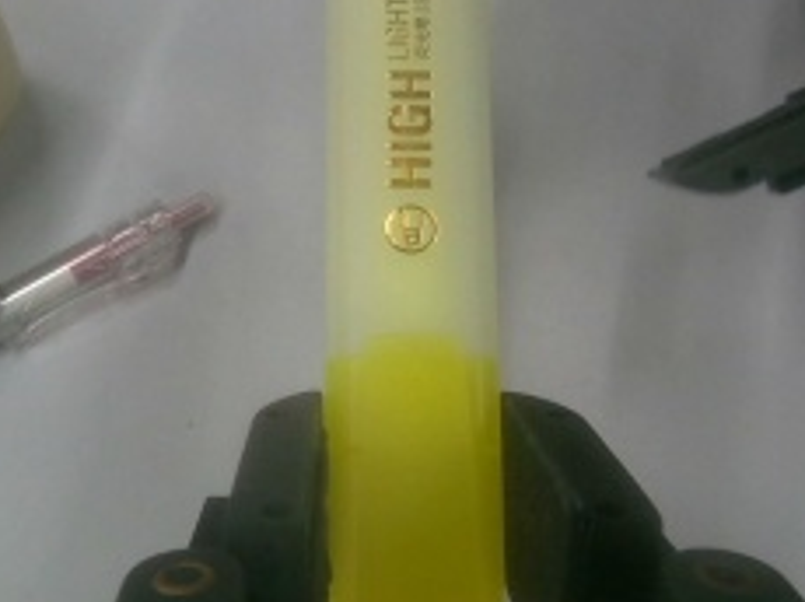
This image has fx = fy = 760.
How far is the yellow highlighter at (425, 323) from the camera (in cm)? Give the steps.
Physical size ≈ 1.9 cm
Edges: (332, 325), (496, 322)
Size in pixels = √((496 - 332)² + (325 - 322)²) = 164 px
Depth = focal length × physical size / size in pixels = 760 × 1.9 / 164 = 8.8 cm
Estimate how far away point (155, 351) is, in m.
0.18
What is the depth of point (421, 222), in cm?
9.0
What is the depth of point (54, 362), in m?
0.18
